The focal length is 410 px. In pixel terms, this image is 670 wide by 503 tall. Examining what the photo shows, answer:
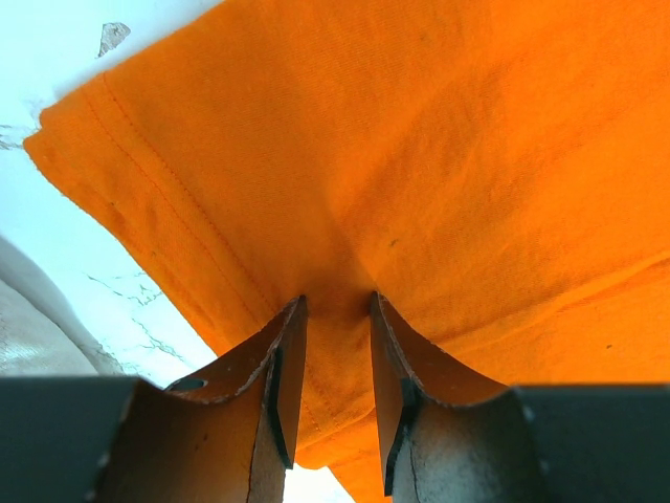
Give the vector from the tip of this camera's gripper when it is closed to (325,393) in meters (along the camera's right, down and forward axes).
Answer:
(-0.005, 0.038, 0.015)

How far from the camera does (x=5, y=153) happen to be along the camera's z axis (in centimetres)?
12.6

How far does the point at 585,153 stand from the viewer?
5.00 inches

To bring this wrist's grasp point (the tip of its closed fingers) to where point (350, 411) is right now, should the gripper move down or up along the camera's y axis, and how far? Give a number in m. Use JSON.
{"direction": "down", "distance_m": 0.047}

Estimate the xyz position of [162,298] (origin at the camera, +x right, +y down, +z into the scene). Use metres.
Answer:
(-0.066, 0.017, 0.152)

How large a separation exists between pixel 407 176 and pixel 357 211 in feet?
0.063

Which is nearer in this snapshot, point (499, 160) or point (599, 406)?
point (599, 406)

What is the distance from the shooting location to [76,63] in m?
0.114

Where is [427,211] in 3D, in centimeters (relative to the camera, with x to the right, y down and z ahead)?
(2.8, -1.4, 13.3)

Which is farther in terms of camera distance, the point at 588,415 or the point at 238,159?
the point at 238,159

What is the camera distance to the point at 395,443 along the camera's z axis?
0.275 feet

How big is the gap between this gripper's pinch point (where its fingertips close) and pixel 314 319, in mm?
10

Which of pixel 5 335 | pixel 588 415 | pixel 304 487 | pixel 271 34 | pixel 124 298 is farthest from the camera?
pixel 304 487

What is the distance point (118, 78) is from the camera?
114 mm

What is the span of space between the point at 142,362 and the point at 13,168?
8.4cm

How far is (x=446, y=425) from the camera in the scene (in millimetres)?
46

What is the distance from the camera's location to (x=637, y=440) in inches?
1.22

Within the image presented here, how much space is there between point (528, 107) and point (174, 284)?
128 mm

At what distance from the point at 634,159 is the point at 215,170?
13.1cm

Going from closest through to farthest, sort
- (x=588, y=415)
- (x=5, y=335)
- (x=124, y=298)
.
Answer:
(x=588, y=415), (x=5, y=335), (x=124, y=298)

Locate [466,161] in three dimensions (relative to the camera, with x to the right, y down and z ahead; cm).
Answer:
(3.8, -2.8, 12.6)

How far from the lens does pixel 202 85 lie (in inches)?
4.51

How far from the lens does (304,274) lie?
0.142 meters

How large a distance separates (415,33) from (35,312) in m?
0.155

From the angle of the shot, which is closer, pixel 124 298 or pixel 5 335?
pixel 5 335

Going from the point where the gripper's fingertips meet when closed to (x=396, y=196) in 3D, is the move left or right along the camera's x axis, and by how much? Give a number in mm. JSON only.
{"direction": "right", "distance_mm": 19}
